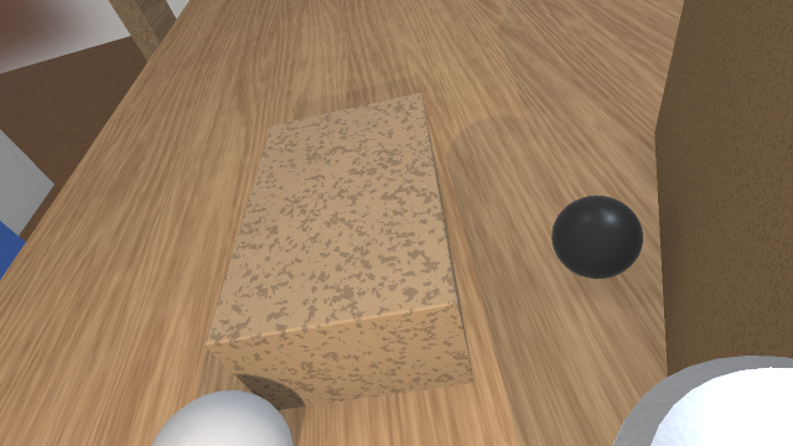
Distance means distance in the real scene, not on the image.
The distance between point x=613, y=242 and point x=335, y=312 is 0.132 metres.
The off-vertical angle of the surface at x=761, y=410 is 90 degrees.
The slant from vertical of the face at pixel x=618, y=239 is 41 degrees.
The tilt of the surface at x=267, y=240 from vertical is 90 degrees.
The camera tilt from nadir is 47 degrees.
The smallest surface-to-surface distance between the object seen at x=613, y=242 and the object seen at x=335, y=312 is 0.053 metres.
